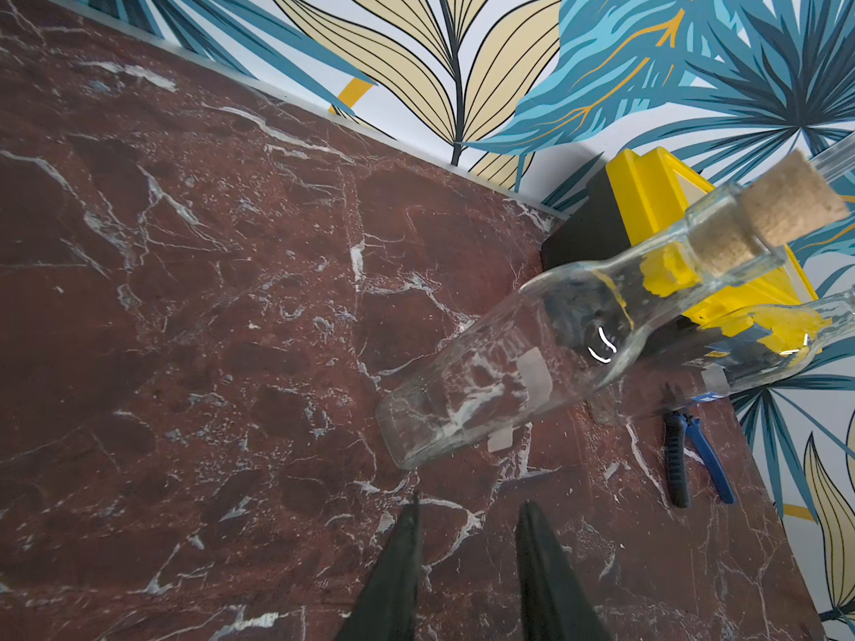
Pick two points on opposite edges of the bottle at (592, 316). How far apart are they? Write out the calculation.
Actual size ≈ 27.0 cm
Endpoints: (388, 449), (816, 172)
Size in the image = √((816 - 388)² + (449 - 172)²) = 510 px
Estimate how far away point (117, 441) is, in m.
0.206
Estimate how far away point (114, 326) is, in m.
0.227
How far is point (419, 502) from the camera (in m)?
0.281
